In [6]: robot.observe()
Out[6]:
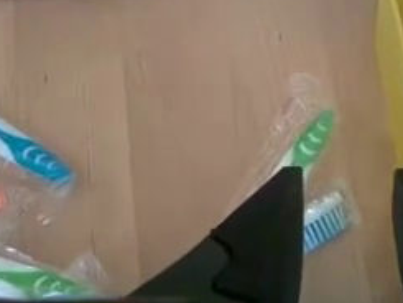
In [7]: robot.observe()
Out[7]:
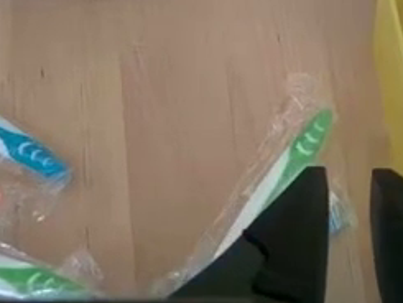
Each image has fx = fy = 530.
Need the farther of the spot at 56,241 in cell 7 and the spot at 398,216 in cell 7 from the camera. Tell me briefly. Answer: The spot at 56,241 in cell 7 is the farther one.
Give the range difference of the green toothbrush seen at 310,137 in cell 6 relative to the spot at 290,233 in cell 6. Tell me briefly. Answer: The green toothbrush seen at 310,137 in cell 6 is 14.0 cm farther back.
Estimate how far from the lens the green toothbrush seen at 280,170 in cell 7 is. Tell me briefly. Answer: Around 21.6 cm.
